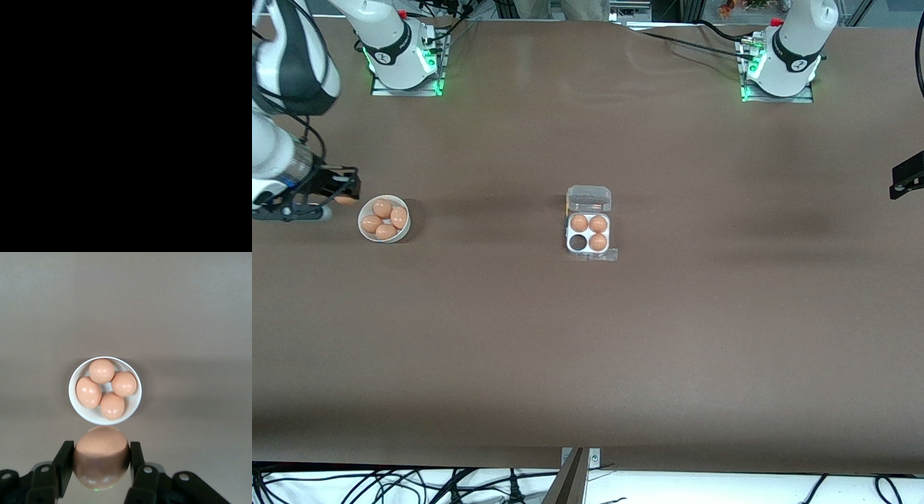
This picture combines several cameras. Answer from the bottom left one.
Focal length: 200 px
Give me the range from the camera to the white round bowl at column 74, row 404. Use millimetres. Somewhere near 336 millimetres.
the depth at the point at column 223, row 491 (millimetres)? It's about 462 millimetres away.
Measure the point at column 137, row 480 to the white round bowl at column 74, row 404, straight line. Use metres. About 0.247 metres apart.
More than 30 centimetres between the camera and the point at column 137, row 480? no
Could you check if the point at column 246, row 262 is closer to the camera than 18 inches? yes
